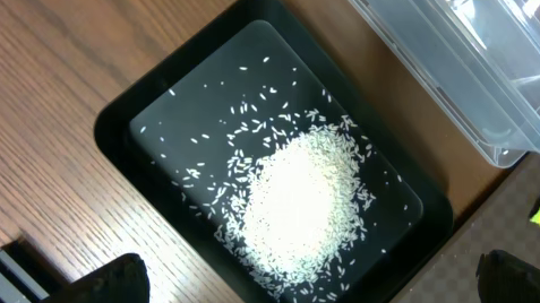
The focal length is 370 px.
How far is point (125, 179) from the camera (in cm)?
32.1
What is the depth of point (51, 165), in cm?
31.3
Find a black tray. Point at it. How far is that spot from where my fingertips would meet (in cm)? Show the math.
Where the fingertips would meet: pixel (307, 272), depth ≈ 9.5 cm
Black tray: pixel (173, 109), depth ≈ 32.6 cm
Forward = object depth − fingertip depth = 32.6 − 9.5 = 23.1 cm
Right of the fingertips ≈ -12.1 cm
Down from the fingertips ≈ -6.3 cm
Straight-line distance = √(forward² + right² + down²) = √(23.1² + (-12.1)² + (-6.3)²) = 26.8 cm
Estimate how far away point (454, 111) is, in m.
0.366
